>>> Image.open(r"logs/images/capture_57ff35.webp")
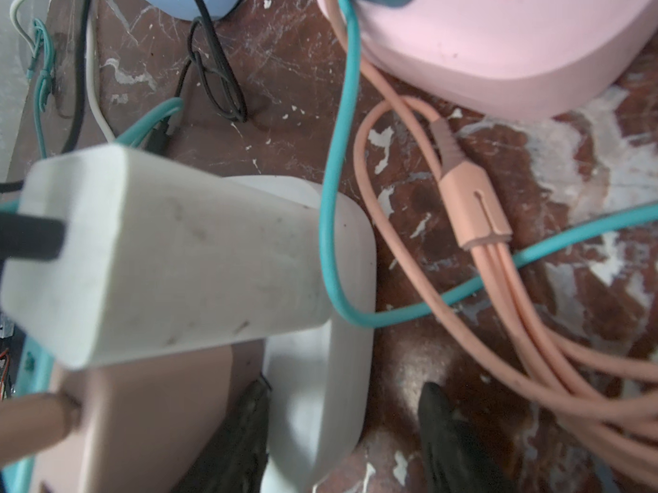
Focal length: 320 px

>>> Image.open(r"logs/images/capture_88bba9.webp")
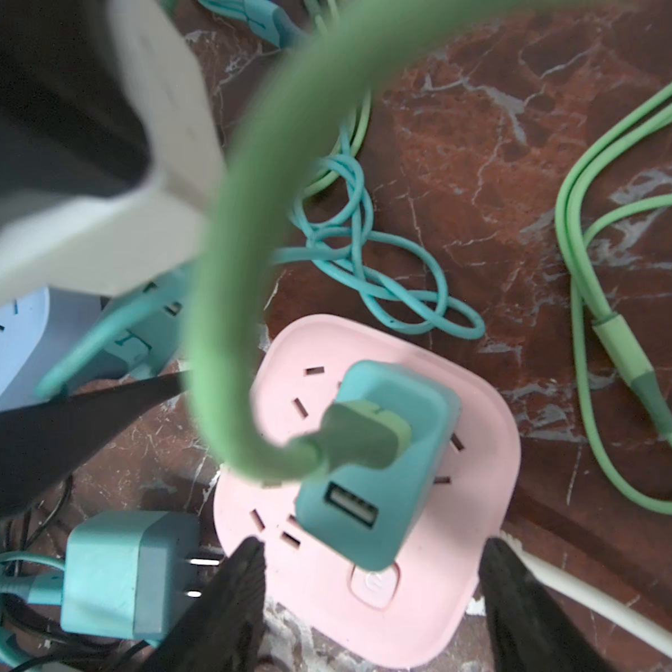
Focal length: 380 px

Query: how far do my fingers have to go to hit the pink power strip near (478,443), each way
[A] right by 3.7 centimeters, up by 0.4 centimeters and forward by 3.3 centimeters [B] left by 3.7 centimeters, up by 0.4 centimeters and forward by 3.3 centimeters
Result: [A] right by 3.7 centimeters, up by 0.4 centimeters and forward by 3.3 centimeters
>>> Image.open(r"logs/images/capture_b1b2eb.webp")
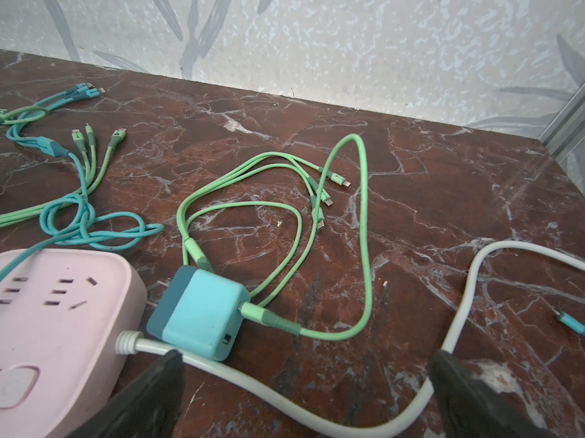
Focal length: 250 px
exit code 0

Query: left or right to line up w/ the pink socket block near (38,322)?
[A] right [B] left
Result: [B] left
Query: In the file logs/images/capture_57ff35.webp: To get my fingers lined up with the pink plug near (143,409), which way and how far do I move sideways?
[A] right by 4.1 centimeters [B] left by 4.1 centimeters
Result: [B] left by 4.1 centimeters
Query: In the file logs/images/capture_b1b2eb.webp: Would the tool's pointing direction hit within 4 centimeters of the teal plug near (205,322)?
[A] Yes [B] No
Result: [B] No
